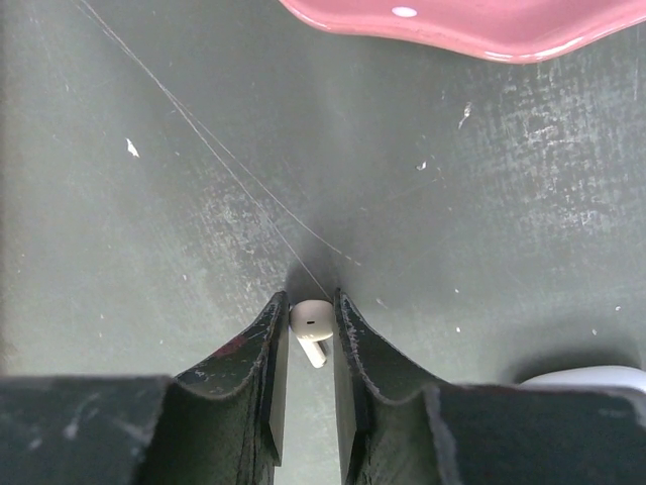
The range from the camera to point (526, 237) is 0.131m.
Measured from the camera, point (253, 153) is 0.134m away.
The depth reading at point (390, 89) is 0.120m.
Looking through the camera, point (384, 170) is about 0.129m away.
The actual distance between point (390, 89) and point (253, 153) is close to 0.049m.
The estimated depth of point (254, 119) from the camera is 0.129m.
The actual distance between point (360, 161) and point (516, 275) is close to 0.067m.
